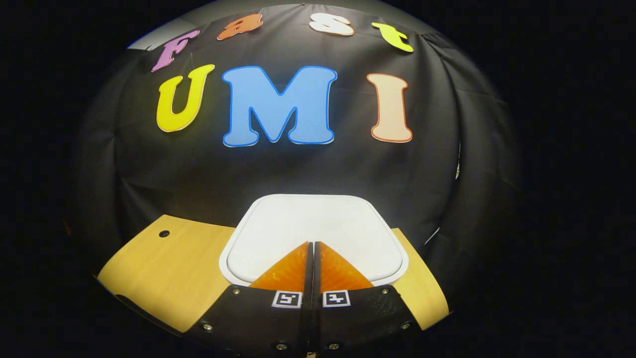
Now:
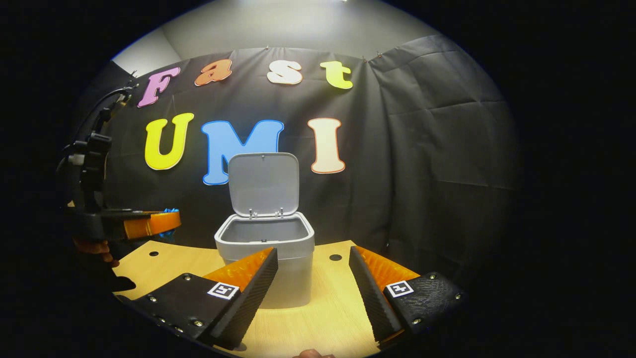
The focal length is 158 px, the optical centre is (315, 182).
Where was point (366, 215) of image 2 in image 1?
[422, 202]
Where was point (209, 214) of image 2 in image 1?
[231, 183]
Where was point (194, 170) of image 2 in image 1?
[211, 130]
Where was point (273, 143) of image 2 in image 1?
[322, 94]
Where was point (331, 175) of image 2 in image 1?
[393, 146]
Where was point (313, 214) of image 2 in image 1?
[367, 193]
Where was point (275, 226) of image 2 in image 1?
hidden
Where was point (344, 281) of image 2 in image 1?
hidden
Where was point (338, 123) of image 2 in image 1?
[404, 83]
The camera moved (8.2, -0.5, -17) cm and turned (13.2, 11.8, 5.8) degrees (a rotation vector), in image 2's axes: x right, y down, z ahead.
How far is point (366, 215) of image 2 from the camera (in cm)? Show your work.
Match in image 1: (422, 202)
Lens distortion: too large to triangulate
Depth ~ 79.6 cm
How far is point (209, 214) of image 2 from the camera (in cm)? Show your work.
Match in image 1: (231, 183)
Lens distortion: too large to triangulate
Depth ~ 56.3 cm
